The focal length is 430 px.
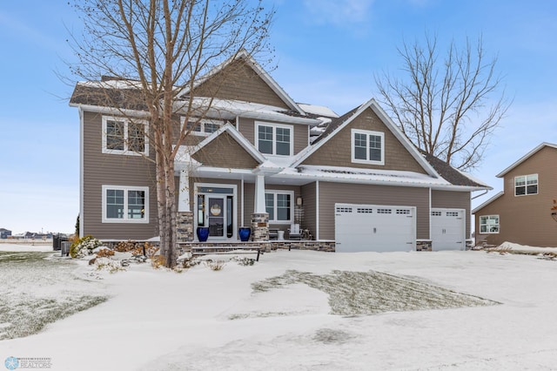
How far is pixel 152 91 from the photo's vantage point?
12516 millimetres

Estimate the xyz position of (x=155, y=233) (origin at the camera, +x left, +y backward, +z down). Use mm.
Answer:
(5159, -18094, 2024)

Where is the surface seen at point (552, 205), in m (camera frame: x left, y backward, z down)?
(-15.33, -24.19, 1.15)

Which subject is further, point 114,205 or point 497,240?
point 497,240

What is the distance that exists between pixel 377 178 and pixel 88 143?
12547 mm

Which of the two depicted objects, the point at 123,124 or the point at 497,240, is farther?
the point at 497,240

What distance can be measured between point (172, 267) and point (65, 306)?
448cm

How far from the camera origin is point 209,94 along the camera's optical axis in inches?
744

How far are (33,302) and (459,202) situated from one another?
835 inches

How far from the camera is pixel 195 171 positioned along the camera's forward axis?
1686cm

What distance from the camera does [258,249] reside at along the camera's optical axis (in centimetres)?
1402

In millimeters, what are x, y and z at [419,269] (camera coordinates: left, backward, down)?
(-4498, -13820, 2688)

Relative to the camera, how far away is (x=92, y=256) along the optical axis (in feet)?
47.8

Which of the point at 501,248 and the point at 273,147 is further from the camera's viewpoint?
the point at 501,248

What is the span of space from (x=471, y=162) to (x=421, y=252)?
1712 centimetres

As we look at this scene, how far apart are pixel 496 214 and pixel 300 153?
15.3 m

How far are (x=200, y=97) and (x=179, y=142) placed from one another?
6.95 m

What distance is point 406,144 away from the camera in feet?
70.6

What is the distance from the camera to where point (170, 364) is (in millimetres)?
4887

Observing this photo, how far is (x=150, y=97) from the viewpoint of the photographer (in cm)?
1299

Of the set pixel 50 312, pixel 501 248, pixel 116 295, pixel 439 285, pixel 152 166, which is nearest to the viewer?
pixel 50 312

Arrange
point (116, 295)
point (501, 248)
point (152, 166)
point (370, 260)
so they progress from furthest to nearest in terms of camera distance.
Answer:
point (501, 248) → point (152, 166) → point (370, 260) → point (116, 295)

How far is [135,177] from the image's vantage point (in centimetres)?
1808
